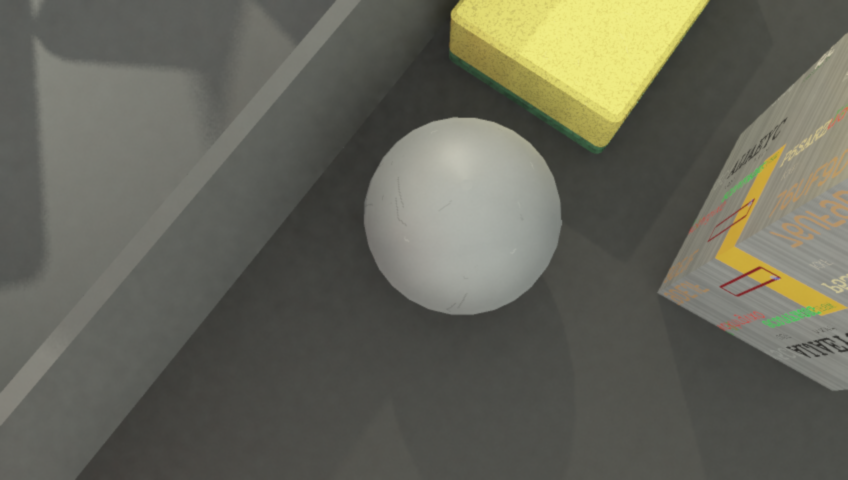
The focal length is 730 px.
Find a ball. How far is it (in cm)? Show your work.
Position in the image: (462, 216)
Edge pixels: (364, 216), (560, 216)
Apparent span = 560 - 364 = 196 px
Actual span ≈ 6.3 cm
Distance = focal length · actual span / apparent span = 730 · 6.3 / 196 = 23.5 cm
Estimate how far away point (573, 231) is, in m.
0.28
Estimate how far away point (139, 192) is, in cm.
28.6
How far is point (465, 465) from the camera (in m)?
0.26
